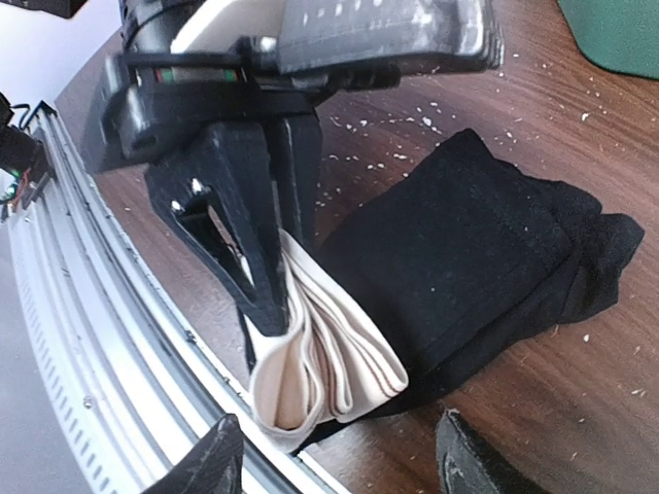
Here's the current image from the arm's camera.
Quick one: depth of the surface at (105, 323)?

0.219 m.

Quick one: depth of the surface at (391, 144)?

0.198 m.

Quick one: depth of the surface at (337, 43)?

0.068 m.

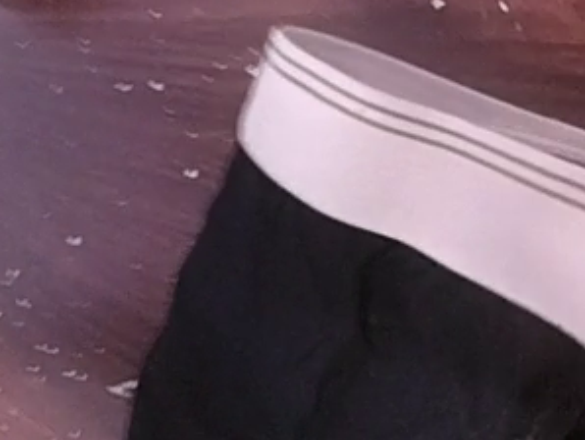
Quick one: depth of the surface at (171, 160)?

0.254 m.

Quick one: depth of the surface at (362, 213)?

0.169 m.

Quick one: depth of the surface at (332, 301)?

0.197 m.

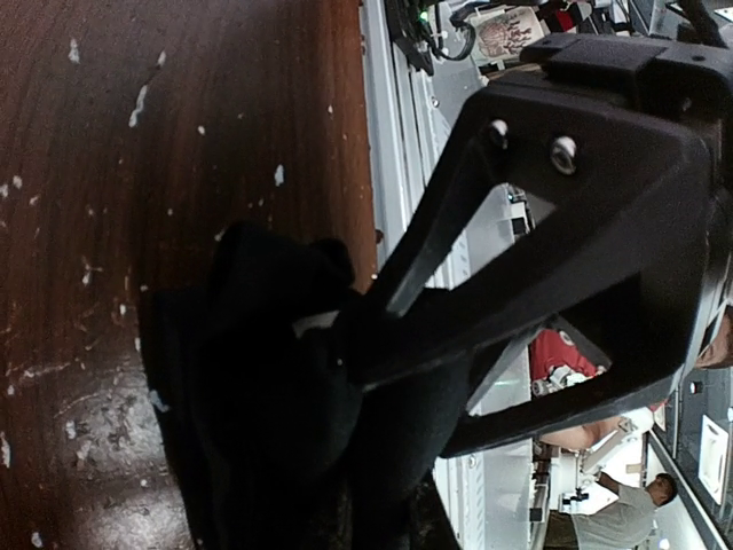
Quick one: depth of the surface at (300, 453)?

0.079 m.

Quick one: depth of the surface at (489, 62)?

0.615 m.

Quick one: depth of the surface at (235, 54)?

0.103 m.

